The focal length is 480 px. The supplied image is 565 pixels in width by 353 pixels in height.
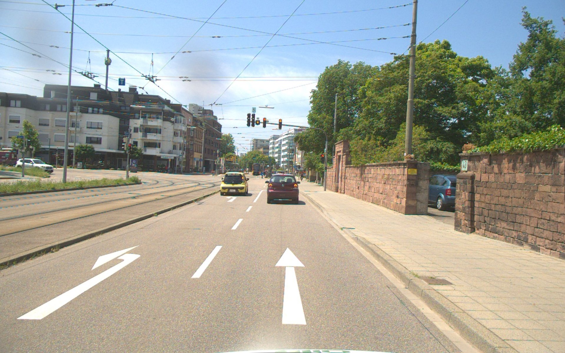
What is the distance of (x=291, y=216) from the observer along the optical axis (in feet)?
54.3

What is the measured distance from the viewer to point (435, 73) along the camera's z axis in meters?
40.4

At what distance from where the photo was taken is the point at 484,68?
46.5m

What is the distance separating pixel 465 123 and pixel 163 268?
1466 inches

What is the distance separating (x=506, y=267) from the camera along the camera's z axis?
7406mm

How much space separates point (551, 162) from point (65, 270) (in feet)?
29.0

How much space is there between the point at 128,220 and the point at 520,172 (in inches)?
402

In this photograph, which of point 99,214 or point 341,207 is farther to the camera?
point 341,207

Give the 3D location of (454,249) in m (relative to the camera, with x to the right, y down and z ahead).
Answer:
(3.20, 1.39, 9.09)

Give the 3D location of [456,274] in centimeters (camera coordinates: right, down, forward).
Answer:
(245, 139, 687)

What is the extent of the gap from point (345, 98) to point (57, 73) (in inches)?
1296

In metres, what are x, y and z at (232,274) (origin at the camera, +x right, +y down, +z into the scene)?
(-0.81, 1.43, 7.04)

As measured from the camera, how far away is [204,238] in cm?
1076

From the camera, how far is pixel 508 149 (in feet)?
34.5

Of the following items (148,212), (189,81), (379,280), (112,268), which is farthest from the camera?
(189,81)

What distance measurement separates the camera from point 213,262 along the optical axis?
7991 mm

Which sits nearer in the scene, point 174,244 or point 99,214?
point 174,244

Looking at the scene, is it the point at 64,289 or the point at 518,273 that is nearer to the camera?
the point at 64,289

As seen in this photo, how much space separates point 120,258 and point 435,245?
6.01m

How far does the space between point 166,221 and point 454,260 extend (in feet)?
30.0

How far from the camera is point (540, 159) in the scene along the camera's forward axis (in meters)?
9.54

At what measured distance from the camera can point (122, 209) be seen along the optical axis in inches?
669

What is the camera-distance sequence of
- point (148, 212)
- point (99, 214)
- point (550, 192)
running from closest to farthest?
point (550, 192) → point (99, 214) → point (148, 212)
